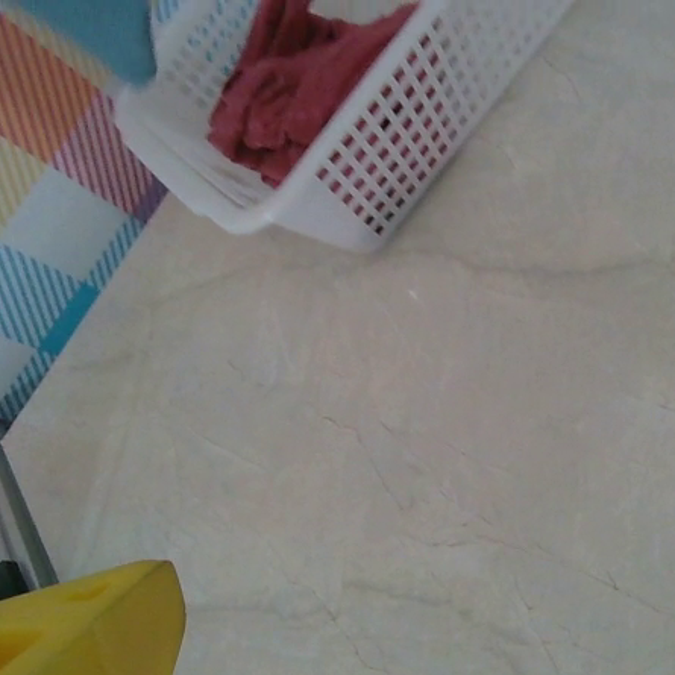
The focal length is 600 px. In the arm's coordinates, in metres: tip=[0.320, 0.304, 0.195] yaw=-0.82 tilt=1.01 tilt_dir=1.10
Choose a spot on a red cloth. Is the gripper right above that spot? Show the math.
Red cloth: at (304, 61)
Spot straight below the gripper: (650, 631)
Error right in the image ≈ -0.163 m
Error up in the image ≈ 0.372 m
Image right, in the arm's axes = (cos(yaw), sin(yaw)) = (cos(-0.82), sin(-0.82)) = (0.682, -0.731)
Image up, in the arm's axes = (-sin(yaw), cos(yaw)) = (0.731, 0.682)
Move = error right × image right + error up × image up = -0.163 × (0.682, -0.731) + 0.372 × (0.731, 0.682) = (0.161, 0.373) m
Target = tip + move = (0.320, 0.304) + (0.161, 0.373) = (0.481, 0.677) m
Length of the move = √(0.161² + 0.373²) = 0.406 m
Lined up (within 0.02 m)? 0.406 ≥ 0.02, so no
